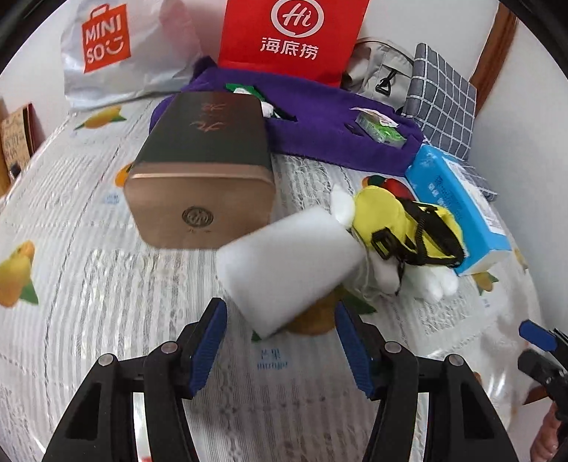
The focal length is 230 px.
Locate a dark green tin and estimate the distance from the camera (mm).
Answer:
(206, 164), 104 mm

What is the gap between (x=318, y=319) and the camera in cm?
13.3

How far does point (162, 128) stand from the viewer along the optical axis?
11.7 centimetres

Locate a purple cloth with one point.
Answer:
(321, 123)

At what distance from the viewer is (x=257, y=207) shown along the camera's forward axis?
0.399 ft

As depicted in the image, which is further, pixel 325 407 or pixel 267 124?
pixel 267 124

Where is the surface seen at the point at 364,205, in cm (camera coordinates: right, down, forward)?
(5.8, -1.9, 15.8)

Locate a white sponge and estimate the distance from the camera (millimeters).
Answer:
(288,267), 119 millimeters

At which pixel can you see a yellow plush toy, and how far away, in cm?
[403,231], 13.2 cm

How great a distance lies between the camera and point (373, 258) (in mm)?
138

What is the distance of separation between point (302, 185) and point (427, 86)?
35.3cm

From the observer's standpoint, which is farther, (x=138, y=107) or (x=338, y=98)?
(x=338, y=98)

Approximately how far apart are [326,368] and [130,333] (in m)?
0.116

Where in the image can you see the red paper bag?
(295,26)

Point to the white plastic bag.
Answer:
(128, 45)

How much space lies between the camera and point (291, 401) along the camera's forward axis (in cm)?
9.8

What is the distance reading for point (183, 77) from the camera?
0.894 feet

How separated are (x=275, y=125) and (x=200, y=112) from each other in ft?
0.285

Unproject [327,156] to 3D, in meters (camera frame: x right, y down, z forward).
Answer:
(0.046, -0.080, 0.233)

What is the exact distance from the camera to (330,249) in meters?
0.132

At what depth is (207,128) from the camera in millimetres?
123

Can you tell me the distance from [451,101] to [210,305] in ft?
1.850

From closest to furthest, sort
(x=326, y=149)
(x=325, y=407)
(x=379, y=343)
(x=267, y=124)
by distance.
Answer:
(x=379, y=343)
(x=325, y=407)
(x=267, y=124)
(x=326, y=149)
